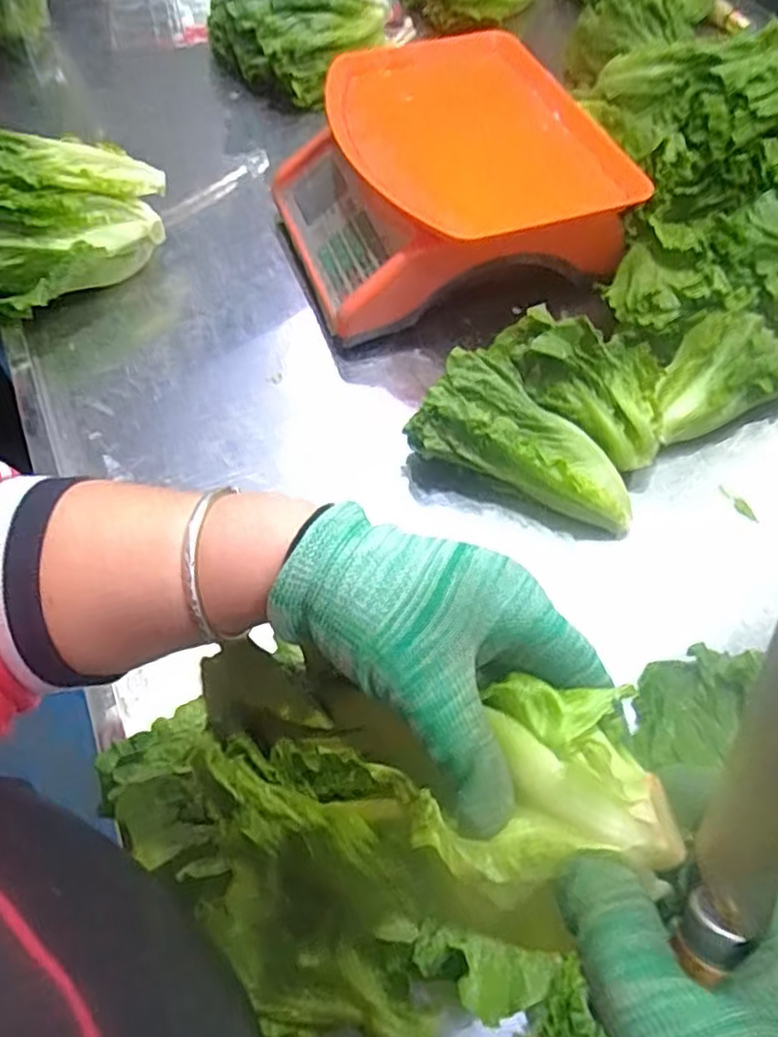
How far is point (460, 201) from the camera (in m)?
0.64
